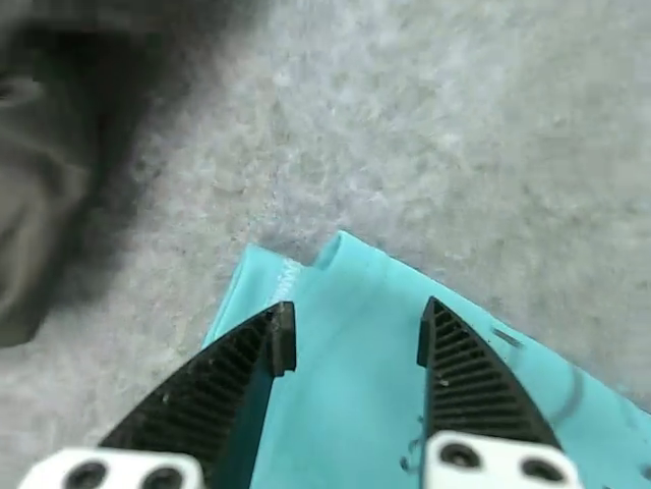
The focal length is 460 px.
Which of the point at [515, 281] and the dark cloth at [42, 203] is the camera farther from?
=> the point at [515, 281]
